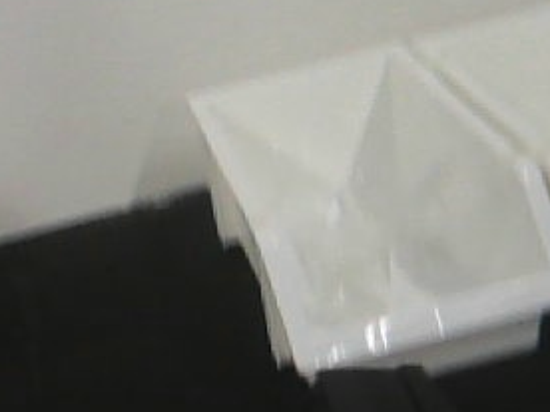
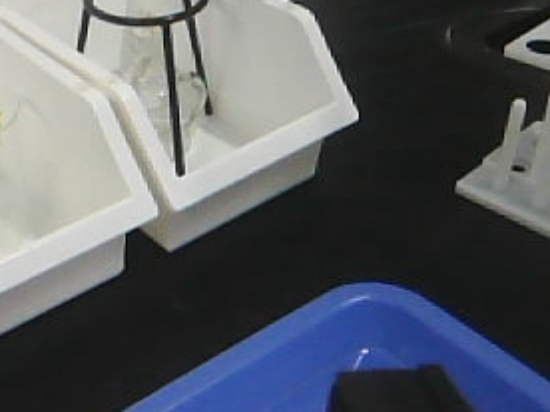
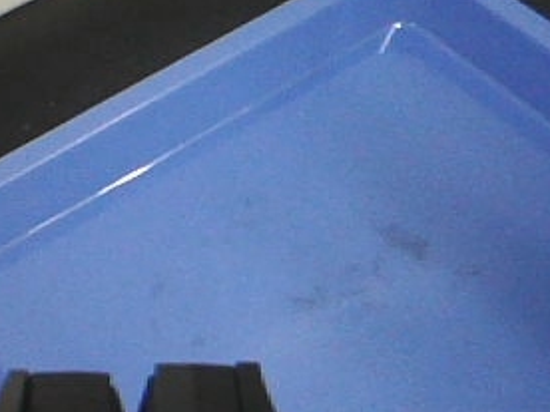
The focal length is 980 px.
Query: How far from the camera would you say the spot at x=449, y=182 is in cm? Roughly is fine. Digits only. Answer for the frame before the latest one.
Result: 69
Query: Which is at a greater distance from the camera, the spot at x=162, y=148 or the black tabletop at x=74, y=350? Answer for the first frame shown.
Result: spot at x=162, y=148
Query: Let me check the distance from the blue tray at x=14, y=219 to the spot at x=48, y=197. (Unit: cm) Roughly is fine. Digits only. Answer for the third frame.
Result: 2
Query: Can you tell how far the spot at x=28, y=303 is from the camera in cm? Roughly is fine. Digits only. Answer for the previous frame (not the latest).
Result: 55
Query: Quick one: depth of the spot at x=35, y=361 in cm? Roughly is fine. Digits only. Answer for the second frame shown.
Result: 54
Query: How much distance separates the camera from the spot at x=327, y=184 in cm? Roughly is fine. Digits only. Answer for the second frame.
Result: 68
